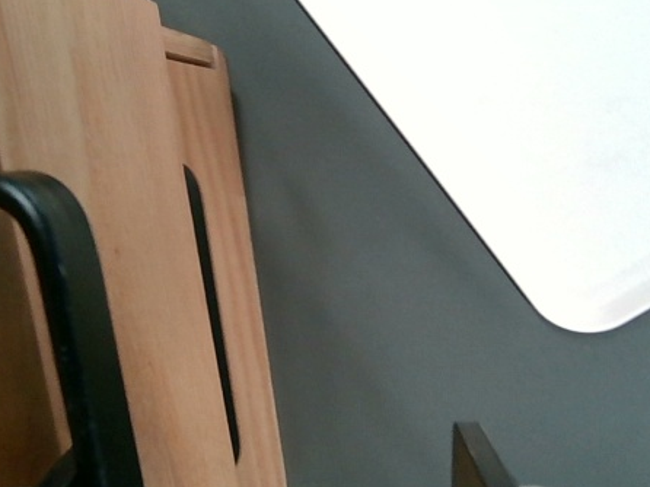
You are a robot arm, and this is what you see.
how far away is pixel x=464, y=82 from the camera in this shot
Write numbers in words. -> thirty-four centimetres
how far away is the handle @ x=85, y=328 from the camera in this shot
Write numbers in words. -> twelve centimetres
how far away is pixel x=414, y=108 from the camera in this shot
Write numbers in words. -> thirty-five centimetres
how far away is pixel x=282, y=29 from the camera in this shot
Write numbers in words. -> thirty-eight centimetres
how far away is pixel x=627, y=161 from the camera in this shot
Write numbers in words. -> thirty-two centimetres
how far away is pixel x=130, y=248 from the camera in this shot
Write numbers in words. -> nineteen centimetres
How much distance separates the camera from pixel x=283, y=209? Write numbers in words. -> forty centimetres
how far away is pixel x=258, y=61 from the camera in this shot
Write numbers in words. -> thirty-eight centimetres
